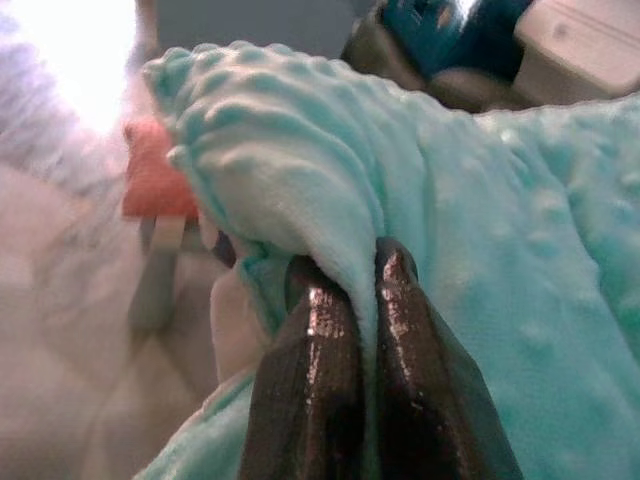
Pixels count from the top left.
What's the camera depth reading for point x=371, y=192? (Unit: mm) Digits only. 103
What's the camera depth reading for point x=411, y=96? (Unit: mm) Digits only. 165
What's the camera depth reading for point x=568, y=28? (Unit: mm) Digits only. 935
